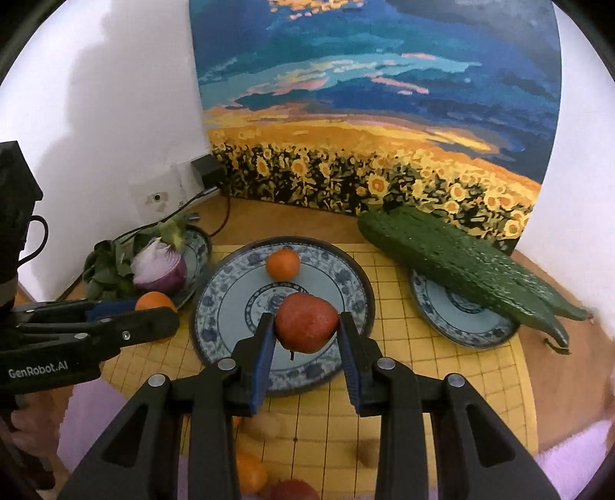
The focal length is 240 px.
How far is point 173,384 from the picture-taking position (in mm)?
68

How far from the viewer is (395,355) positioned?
18.5 centimetres

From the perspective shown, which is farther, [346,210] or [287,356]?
[346,210]

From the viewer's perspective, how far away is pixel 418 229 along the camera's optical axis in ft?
0.717

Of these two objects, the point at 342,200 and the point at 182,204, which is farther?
the point at 182,204

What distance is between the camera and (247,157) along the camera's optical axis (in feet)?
1.107

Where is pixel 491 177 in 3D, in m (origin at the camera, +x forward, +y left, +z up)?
(0.205, -0.217, 0.095)

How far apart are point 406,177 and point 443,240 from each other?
0.330ft

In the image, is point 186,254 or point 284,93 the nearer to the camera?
point 284,93

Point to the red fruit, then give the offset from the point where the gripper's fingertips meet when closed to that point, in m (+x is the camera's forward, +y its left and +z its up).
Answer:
(306, 322), offset (-0.025, 0.002, 0.007)

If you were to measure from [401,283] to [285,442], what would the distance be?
0.191 meters

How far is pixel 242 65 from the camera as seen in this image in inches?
9.07

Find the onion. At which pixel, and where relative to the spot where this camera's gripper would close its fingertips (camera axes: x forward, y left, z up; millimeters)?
(161, 269), offset (81, 153, 25)

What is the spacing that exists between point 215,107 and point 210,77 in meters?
0.053

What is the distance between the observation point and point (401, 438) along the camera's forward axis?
4.5 centimetres

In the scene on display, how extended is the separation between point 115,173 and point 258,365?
39.6cm

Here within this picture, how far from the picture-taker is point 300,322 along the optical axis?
10.4cm

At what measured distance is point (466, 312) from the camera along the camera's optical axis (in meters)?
0.198

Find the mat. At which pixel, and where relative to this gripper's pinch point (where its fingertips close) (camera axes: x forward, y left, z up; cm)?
[423, 365], offset (4.5, -9.9, -5.8)

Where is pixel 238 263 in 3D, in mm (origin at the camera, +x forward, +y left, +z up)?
(263, 80, -7)

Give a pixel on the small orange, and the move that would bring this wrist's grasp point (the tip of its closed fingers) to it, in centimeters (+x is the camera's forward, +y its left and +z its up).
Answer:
[282,264], offset (10.1, 2.6, 3.0)
